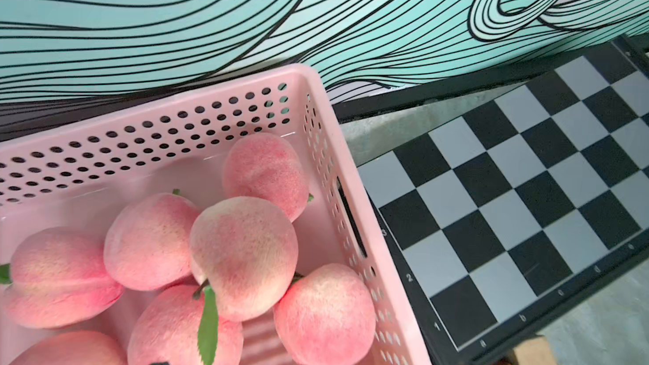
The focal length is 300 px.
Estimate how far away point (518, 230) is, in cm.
25.7
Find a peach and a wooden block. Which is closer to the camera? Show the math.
Peach: pixel (323, 313), depth ≈ 19.6 cm
Wooden block: pixel (532, 359), depth ≈ 23.8 cm
Comparison: 19.6 < 23.8
Closer: peach
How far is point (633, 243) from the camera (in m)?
0.26
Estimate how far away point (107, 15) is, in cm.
21.7
